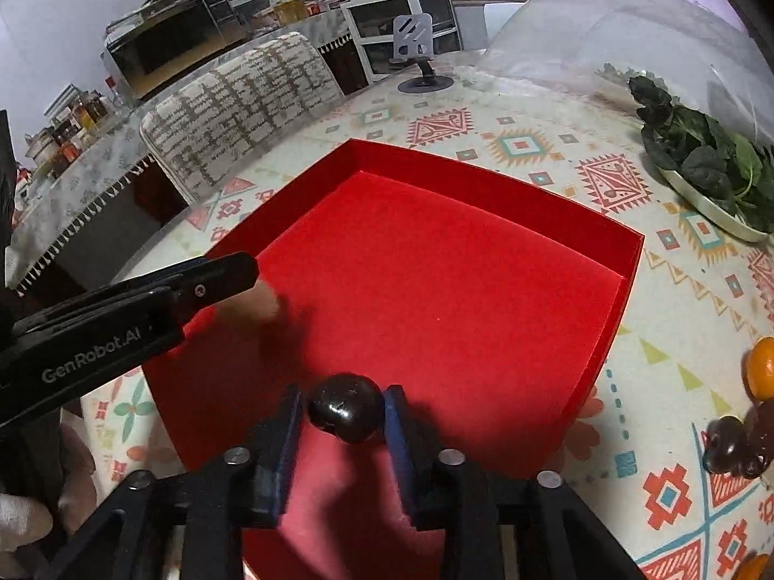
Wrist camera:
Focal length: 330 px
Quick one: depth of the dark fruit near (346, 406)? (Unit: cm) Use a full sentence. From the viewpoint of this photo, the dark fruit near (346, 406) is 10 centimeters away.
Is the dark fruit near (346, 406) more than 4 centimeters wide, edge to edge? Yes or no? no
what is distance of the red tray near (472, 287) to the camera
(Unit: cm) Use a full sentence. The red tray near (472, 287) is at a depth of 17 centimeters.
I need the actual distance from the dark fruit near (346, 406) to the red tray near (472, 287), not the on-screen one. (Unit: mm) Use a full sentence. The distance separating the dark fruit near (346, 406) and the red tray near (472, 287) is roughly 108 millimeters.
